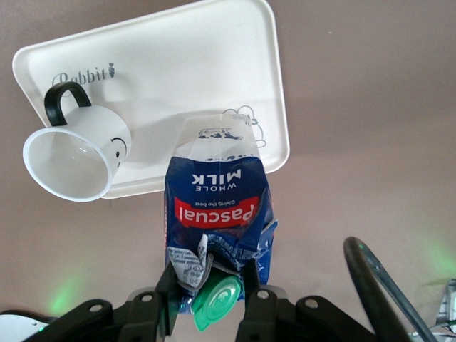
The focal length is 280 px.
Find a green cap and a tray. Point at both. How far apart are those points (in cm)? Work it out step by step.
Green cap: at (216, 299), depth ≈ 13.9 cm
Tray: at (164, 68), depth ≈ 32.3 cm
Offset in the image plane ≈ 20.0 cm
Depth offset = 32.3 − 13.9 = 18.4 cm
Total distance = √(offset in the image plane² + depth offset²) = √(20.0² + 18.4²) = 27.2 cm
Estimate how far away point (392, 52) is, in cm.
30.7
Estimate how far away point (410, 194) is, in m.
0.417
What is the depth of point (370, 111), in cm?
34.7
